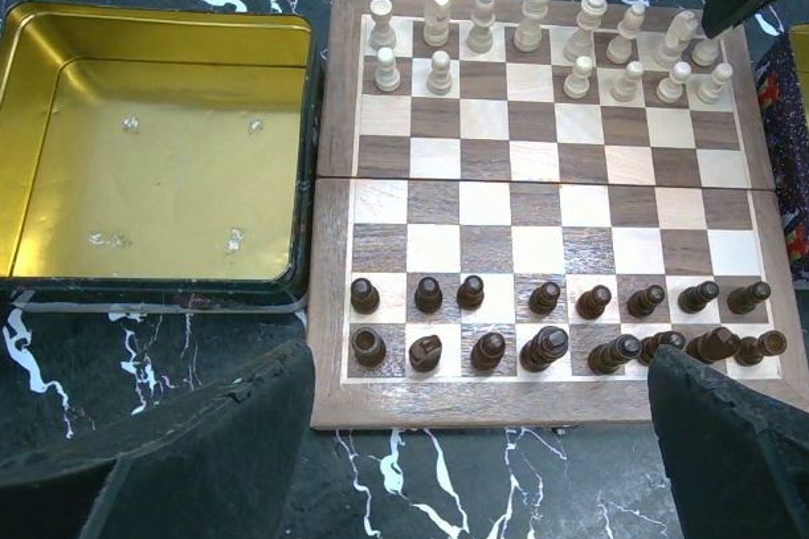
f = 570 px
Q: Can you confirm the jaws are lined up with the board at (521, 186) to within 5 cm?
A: No
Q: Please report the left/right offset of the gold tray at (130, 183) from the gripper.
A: 21.7 cm to the left
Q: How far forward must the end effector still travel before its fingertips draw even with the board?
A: About 18.9 cm
